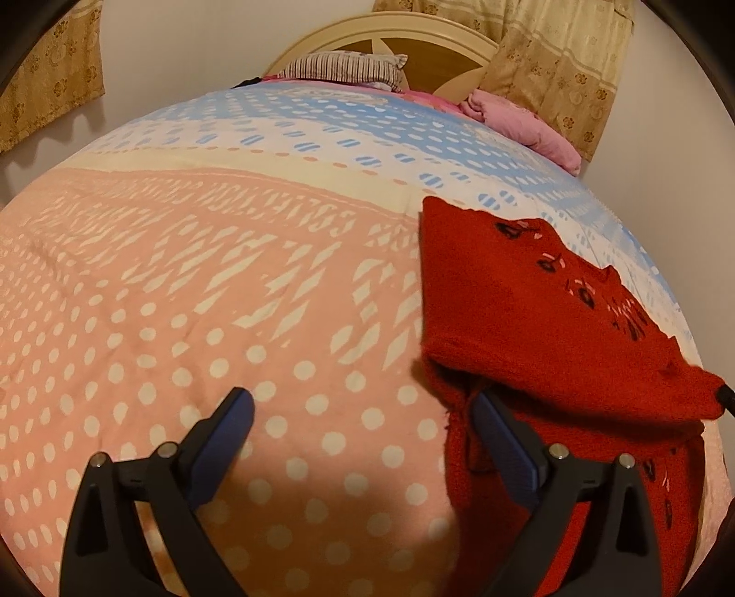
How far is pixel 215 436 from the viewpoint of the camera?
0.077 meters

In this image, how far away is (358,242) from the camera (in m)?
0.187

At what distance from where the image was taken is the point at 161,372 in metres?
0.102

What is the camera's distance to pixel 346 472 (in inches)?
3.77

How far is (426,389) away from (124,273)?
0.192 m

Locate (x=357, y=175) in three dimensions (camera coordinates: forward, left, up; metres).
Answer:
(0.257, 0.002, 0.137)

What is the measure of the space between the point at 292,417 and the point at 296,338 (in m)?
0.040

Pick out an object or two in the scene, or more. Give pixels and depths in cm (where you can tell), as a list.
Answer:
- red knitted sweater [528, 321]: 12.5 cm
- bedspread [183, 299]: 13.3 cm
- striped pillow [340, 69]

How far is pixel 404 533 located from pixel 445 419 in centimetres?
5.4

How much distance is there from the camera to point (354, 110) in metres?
0.518

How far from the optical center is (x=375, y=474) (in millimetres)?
97

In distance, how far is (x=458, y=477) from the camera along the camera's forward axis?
0.315ft

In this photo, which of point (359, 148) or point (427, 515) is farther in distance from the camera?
point (359, 148)

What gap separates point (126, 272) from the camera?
134 millimetres

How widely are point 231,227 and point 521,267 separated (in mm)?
215

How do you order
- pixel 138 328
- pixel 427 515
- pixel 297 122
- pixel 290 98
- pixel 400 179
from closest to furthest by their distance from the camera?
pixel 427 515, pixel 138 328, pixel 400 179, pixel 297 122, pixel 290 98

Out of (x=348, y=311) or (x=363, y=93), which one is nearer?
(x=348, y=311)

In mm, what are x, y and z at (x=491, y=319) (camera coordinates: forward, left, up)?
(125, -64, -3)
